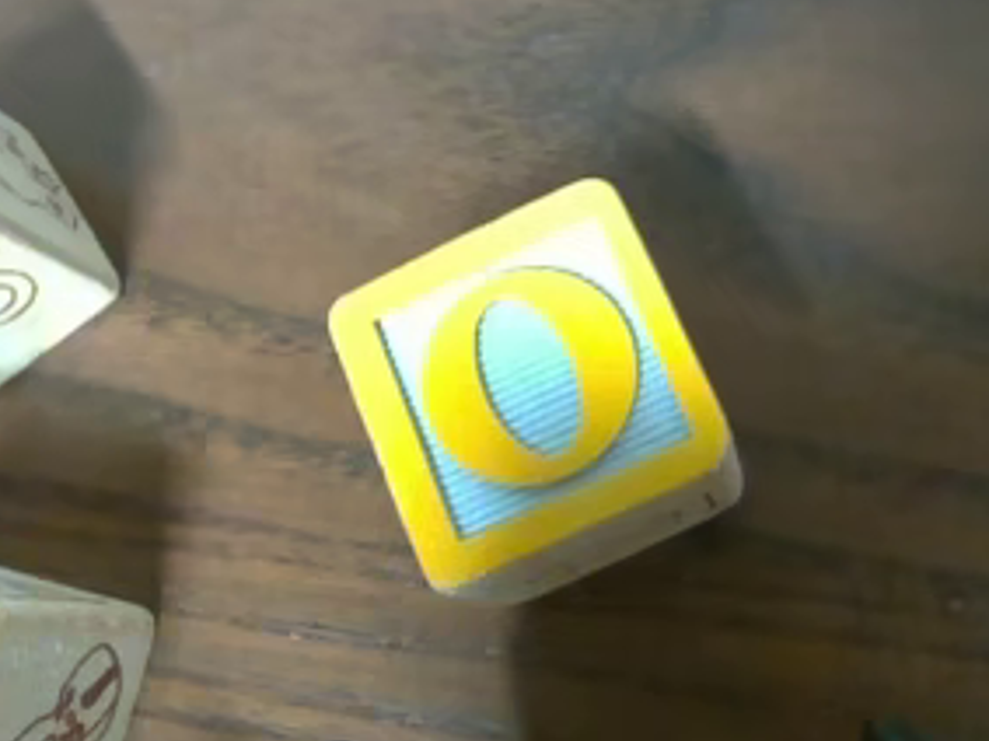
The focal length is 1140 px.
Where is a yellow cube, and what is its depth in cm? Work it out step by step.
Pixel: (532, 393)
Edge pixels: (385, 470), (682, 331)
Size in the image = sqrt((682 - 385)**2 + (470 - 331)**2) = 328 px
Real size ~ 2.9 cm
Distance = focal length * real size / size in the image = 1140 * 2.9 / 328 = 10.1 cm
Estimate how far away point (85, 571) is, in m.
0.138
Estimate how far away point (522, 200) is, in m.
0.138
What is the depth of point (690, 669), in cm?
12.3
